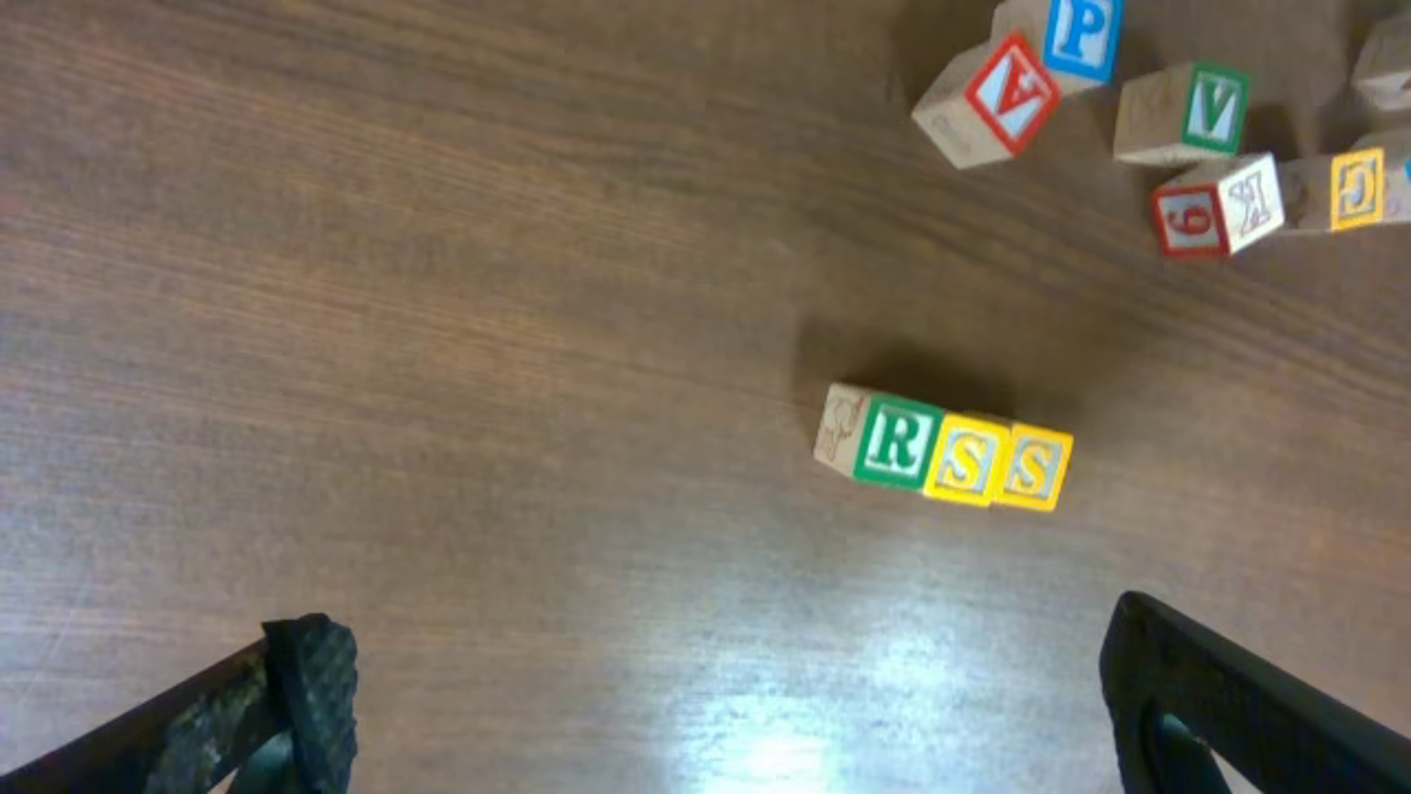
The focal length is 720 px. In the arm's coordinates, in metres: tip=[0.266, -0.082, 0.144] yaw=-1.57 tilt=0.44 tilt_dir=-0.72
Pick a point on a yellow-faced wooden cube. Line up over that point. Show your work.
Yellow-faced wooden cube: pixel (973, 448)
Where the gripper would land: (565, 437)
Error right in the image ≈ 0.142 m
Error up in the image ≈ -0.004 m
Image right, in the arm's axes = (cos(yaw), sin(yaw)) = (cos(-1.57), sin(-1.57)) = (0.001, -1.000)
Image up, in the arm's axes = (-sin(yaw), cos(yaw)) = (1.000, 0.001)
Move = error right × image right + error up × image up = 0.142 × (0.001, -1.000) + (-0.004) × (1.000, 0.001) = (-0.004, -0.142) m
New position = tip + move = (0.266, -0.082) + (-0.004, -0.142) = (0.262, -0.224) m
Distance to move = √((-0.004)² + (-0.142)²) = 0.142 m
Lined up before the move (within 0.02 m)? 0.142 ≥ 0.02, so no
